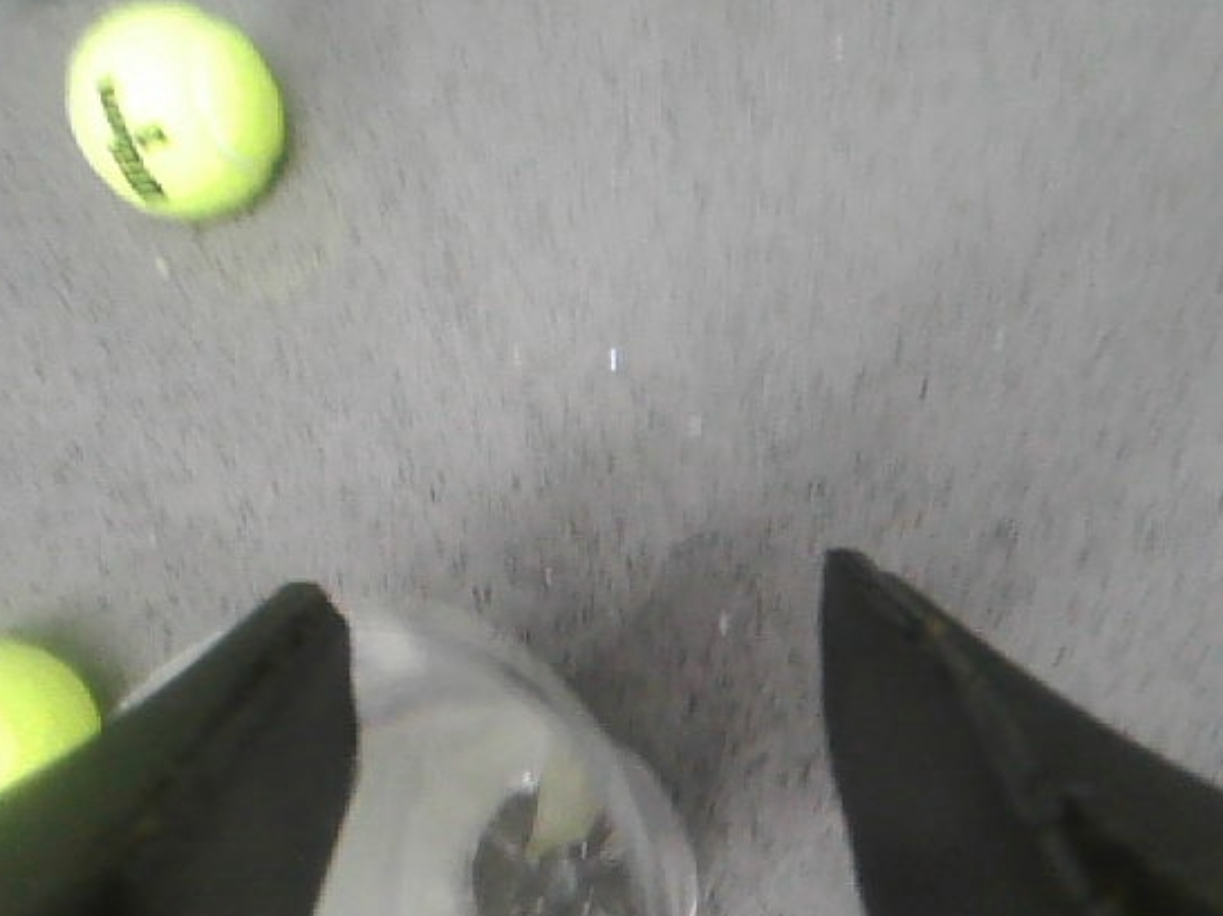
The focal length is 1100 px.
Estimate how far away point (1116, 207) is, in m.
0.355
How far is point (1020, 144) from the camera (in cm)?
36.7
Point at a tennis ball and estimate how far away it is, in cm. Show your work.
Position in the image: (175, 99)
Endpoints: (175, 3), (175, 216)
Apparent span = 216 - 3 = 213 px
True span ≈ 6.8 cm
Depth = focal length × true span / apparent span = 1100 × 6.8 / 213 = 35.1 cm
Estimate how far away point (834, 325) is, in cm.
35.6
